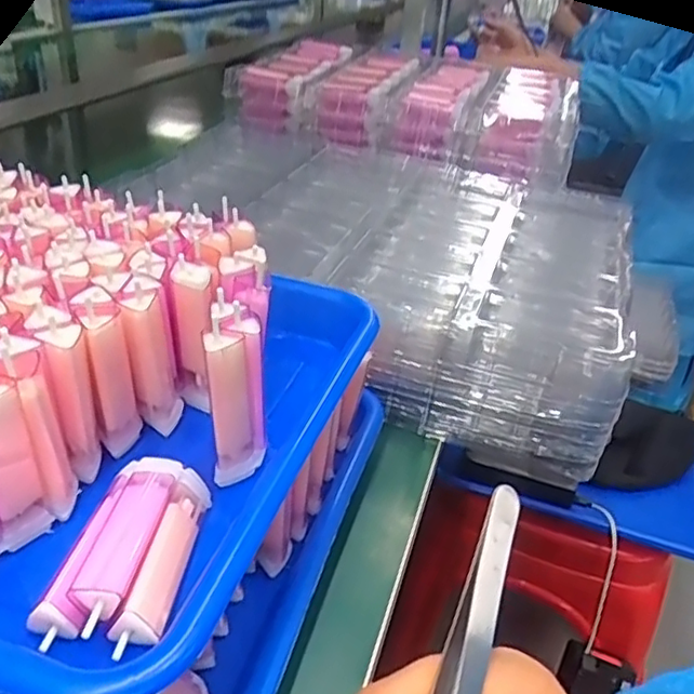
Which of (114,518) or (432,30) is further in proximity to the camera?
(432,30)

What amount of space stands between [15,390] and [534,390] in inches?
11.33

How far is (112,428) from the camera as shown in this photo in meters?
0.274

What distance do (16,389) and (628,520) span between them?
0.683 metres

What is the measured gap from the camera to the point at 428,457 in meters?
0.437

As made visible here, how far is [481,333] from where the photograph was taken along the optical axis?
40.8 centimetres

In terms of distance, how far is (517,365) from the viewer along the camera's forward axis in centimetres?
40.2

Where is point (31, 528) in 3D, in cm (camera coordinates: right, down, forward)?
(-11.7, 6.7, 24.6)

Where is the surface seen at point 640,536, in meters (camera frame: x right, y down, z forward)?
(0.315, 0.204, 0.710)

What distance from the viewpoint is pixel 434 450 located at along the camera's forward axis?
1.434 ft

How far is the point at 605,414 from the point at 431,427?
0.108 metres

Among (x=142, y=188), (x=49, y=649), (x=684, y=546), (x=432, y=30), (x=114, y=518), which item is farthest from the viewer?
(x=432, y=30)

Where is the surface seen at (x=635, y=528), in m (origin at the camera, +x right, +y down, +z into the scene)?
(0.312, 0.196, 0.716)

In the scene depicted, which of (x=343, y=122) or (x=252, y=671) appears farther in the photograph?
(x=343, y=122)

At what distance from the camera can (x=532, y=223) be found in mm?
570

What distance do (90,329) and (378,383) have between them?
222 millimetres

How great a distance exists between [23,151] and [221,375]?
6.678 ft

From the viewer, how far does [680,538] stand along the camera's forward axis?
2.324ft

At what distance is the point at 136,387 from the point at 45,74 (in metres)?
1.961

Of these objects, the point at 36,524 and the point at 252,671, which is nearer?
the point at 36,524

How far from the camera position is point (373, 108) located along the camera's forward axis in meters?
0.798

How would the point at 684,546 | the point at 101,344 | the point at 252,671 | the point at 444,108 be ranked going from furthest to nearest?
the point at 444,108
the point at 684,546
the point at 252,671
the point at 101,344

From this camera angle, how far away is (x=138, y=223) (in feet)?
1.108
